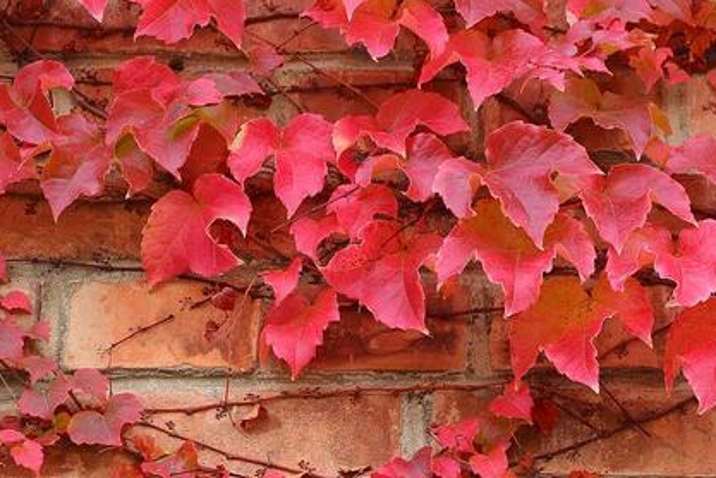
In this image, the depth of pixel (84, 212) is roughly 141.8 centimetres.
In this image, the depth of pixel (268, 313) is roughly 139.3 centimetres.
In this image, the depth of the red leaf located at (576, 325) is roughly 135.4 centimetres.
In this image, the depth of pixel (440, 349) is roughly 140.9 centimetres.
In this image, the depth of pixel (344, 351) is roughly 140.6 centimetres.
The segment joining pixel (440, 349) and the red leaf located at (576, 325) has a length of 11.0 centimetres.
